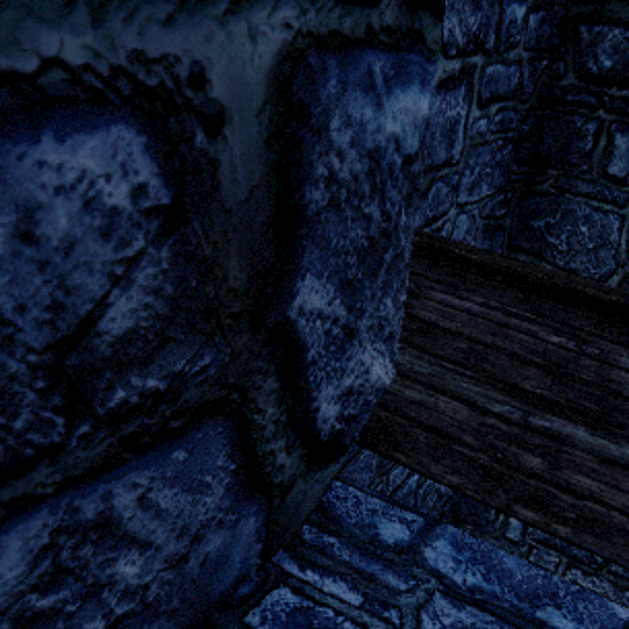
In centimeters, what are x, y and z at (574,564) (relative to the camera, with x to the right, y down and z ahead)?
(352, 340, 827)

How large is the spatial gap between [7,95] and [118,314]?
0.85 feet

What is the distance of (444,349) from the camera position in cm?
216

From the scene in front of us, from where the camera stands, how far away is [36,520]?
79 centimetres

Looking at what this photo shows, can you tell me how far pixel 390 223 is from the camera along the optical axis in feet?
4.30

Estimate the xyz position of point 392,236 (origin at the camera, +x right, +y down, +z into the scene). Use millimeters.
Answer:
(163, -150, 1335)

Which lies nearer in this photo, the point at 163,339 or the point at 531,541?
the point at 163,339

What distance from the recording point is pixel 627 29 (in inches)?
241

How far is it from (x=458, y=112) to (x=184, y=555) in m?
4.88

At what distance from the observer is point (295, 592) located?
1.27 m

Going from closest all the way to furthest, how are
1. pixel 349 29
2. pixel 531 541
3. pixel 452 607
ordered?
pixel 349 29 < pixel 452 607 < pixel 531 541

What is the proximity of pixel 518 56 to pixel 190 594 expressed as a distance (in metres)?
5.97

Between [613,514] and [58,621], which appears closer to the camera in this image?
[58,621]

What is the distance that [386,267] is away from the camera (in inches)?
53.3

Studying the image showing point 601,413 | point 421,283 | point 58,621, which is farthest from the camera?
point 421,283

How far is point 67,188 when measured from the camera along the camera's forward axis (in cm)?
71

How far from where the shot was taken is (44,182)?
2.26ft

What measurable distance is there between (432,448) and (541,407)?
43cm

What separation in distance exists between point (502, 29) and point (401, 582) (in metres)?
5.28

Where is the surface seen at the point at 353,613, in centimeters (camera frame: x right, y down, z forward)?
(8, 58, 123)

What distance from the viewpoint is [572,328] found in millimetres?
2378

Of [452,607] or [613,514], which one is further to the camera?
[613,514]

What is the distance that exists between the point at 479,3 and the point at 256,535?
190 inches
